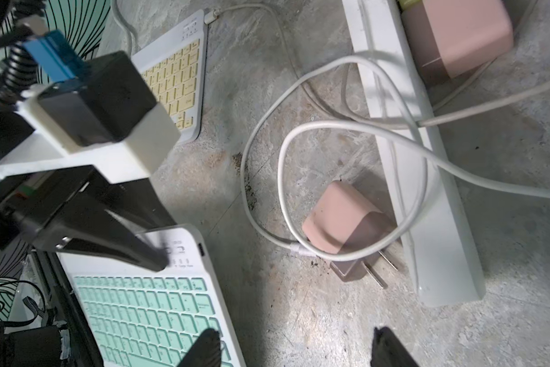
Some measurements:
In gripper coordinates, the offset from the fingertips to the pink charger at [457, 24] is 9 cm right, 8 cm up and 11 cm forward.
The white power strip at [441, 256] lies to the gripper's right.
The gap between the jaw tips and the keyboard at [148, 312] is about 22 cm.
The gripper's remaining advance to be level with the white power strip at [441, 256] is 4 cm.
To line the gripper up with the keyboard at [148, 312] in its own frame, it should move 13 cm left and 14 cm down.
